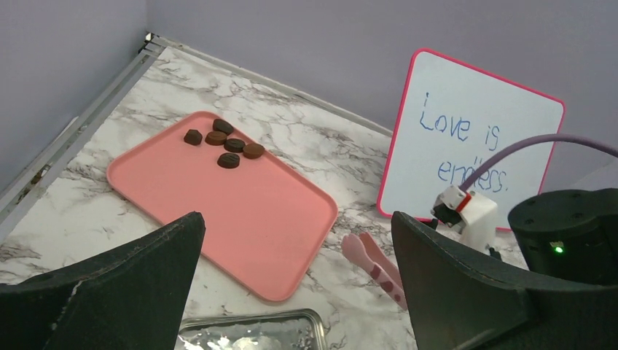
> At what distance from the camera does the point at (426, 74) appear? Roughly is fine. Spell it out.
Fifty-four centimetres.
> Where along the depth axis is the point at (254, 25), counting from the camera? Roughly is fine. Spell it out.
Sixty-five centimetres.
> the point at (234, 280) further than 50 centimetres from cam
Nope.
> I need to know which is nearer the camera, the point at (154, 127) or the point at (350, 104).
The point at (154, 127).
